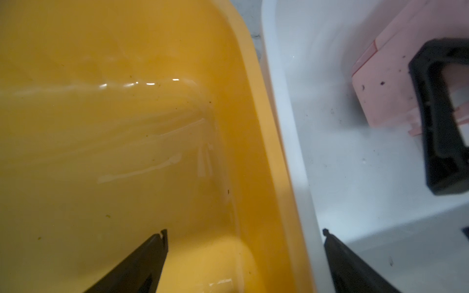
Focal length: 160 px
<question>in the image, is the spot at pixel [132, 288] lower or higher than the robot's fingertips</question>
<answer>Lower</answer>
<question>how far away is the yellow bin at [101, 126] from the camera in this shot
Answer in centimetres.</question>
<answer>Approx. 12.1 cm</answer>
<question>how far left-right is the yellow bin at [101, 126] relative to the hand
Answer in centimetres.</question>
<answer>10.3 cm to the left</answer>
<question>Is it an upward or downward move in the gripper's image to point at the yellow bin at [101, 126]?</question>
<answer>Up</answer>
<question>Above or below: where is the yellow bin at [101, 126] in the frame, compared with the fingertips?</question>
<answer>Above</answer>
